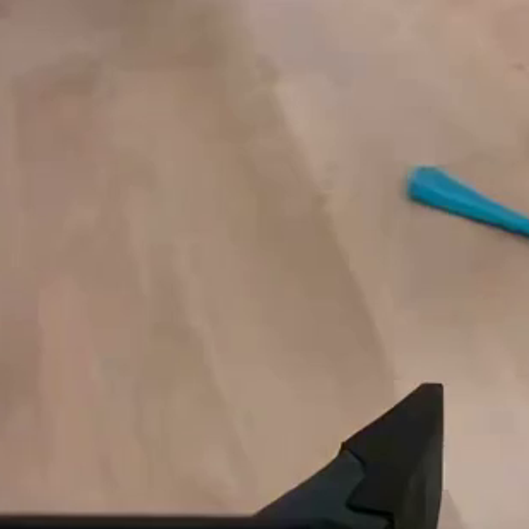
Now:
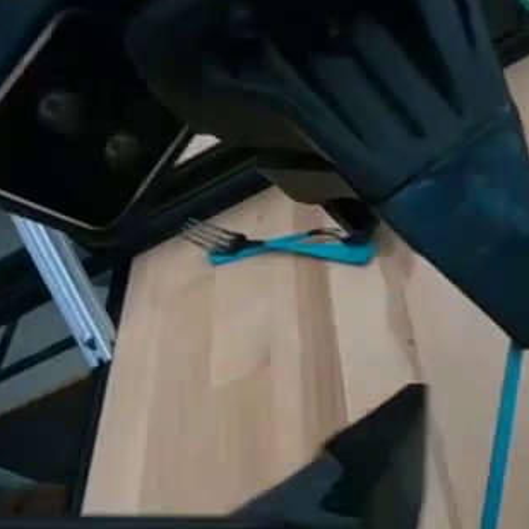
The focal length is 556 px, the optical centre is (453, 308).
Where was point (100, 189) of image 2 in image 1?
moved
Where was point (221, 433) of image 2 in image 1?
out of view
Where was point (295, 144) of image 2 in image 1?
moved
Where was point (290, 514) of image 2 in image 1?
on the gripper
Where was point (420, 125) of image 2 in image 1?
moved
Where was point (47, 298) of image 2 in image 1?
out of view
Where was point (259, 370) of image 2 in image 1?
out of view
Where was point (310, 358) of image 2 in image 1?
out of view
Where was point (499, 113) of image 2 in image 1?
moved
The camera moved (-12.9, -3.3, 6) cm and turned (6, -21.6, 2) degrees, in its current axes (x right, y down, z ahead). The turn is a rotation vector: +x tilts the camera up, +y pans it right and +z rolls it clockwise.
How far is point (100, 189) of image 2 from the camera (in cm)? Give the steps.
Match in image 1: it moved, so can't triangulate
Estimated depth ≈ 13.4 cm
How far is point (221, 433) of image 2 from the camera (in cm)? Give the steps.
Match in image 1: out of view, so can't triangulate
Estimated depth ≈ 32.7 cm
